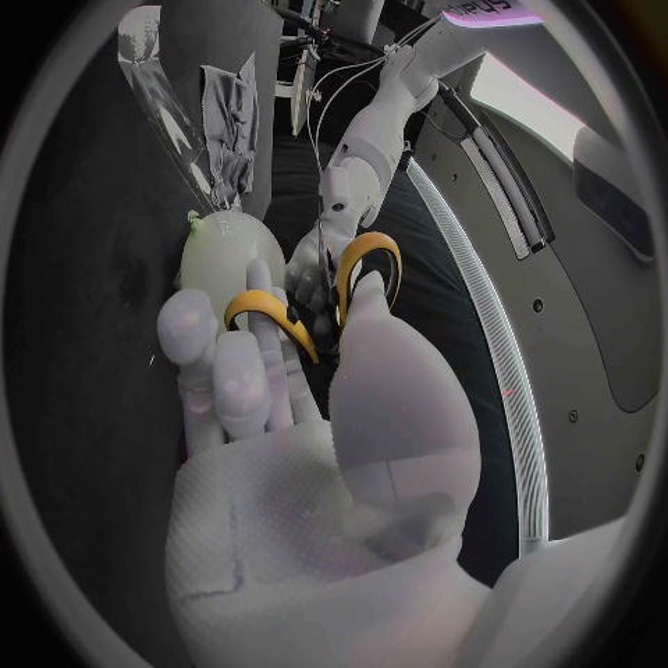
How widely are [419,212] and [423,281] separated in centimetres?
95.9

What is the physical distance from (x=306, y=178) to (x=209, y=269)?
166.3 cm

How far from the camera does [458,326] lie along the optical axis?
119.4 cm

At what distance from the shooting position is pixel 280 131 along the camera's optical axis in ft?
6.236

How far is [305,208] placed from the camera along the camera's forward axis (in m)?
1.258

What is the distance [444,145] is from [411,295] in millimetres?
1762

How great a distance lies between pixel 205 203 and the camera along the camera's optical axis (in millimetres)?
249

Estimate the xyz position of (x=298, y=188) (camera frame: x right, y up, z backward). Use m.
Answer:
(-0.247, 0.955, -1.367)

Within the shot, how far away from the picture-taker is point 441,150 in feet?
5.127

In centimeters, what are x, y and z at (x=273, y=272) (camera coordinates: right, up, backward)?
(-7.2, 6.4, -23.5)

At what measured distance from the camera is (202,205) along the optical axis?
0.799 ft

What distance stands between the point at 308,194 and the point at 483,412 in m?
1.813

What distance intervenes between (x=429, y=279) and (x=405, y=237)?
36.9cm

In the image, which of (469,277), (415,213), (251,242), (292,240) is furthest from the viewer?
(415,213)

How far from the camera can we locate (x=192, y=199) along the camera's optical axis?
0.217 metres

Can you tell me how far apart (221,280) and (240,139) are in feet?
1.084

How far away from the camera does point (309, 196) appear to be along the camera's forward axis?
1.335 meters

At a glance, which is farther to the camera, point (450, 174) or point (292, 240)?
point (450, 174)

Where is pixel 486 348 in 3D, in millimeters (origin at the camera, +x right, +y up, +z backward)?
(1249, -97, -1180)

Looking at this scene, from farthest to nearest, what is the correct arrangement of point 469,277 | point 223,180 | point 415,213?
point 415,213, point 469,277, point 223,180

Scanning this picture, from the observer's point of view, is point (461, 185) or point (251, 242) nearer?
point (251, 242)

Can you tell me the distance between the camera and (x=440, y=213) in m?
1.681

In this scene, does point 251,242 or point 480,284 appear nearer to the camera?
point 251,242
